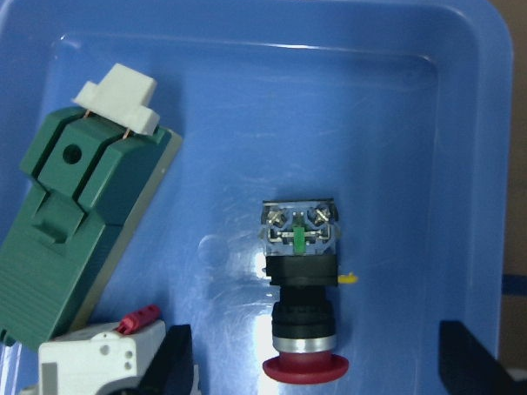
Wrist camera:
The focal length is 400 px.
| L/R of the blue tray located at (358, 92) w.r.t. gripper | right |
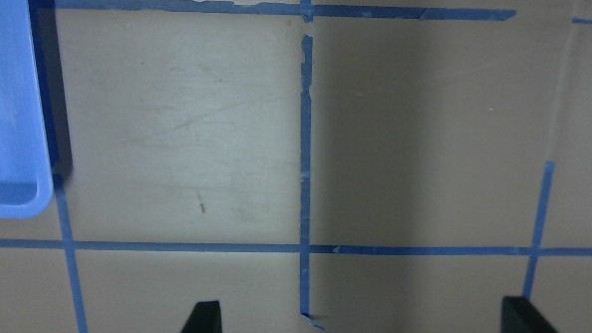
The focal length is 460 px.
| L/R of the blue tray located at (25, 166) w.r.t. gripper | left |
